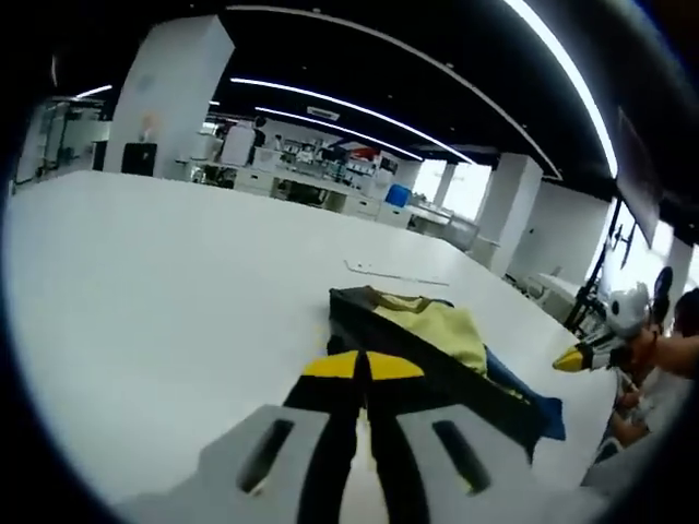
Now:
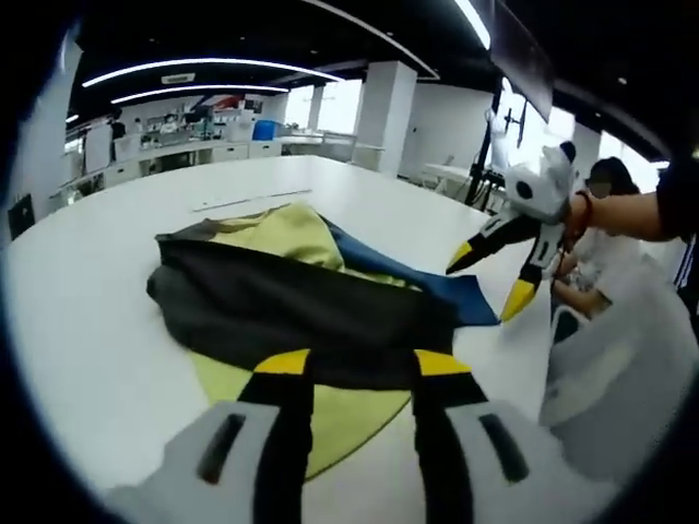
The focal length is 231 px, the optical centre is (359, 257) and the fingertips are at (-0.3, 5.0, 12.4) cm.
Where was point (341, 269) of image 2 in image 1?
[484, 375]
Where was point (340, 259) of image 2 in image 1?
[485, 368]
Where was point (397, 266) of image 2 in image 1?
[519, 383]
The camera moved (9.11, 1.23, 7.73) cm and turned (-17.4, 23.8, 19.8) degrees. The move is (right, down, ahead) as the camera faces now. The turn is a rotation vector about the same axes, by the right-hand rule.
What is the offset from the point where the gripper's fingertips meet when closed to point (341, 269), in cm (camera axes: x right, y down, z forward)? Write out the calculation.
Same point in image 1: (484, 375)
Lens distortion: too large to triangulate
Depth by eye ≈ 23.0 cm
Right of the camera = (x - centre x) × depth / focal length = (341 - 359) × 23.0 / 231 = -1.8 cm
Down from the camera = (y - centre y) × depth / focal length = (269 - 257) × 23.0 / 231 = 1.2 cm
From the fingertips = (right, down, depth) - fingertips = (-1.8, 1.2, 23.0) - (-0.3, 5.0, 12.4) = (-1.5, -3.8, 10.6) cm
Is that point where the fingertips would close? no
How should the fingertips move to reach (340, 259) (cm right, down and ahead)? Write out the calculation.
Same point in image 1: (485, 368)
Lens distortion: too large to triangulate
Depth by eye ≈ 23.1 cm
Right of the camera = (x - centre x) × depth / focal length = (340 - 359) × 23.1 / 231 = -1.9 cm
Down from the camera = (y - centre y) × depth / focal length = (259 - 257) × 23.1 / 231 = 0.2 cm
From the fingertips = (right, down, depth) - fingertips = (-1.9, 0.2, 23.1) - (-0.3, 5.0, 12.4) = (-1.6, -4.8, 10.7) cm
Is that point where the fingertips would close? no
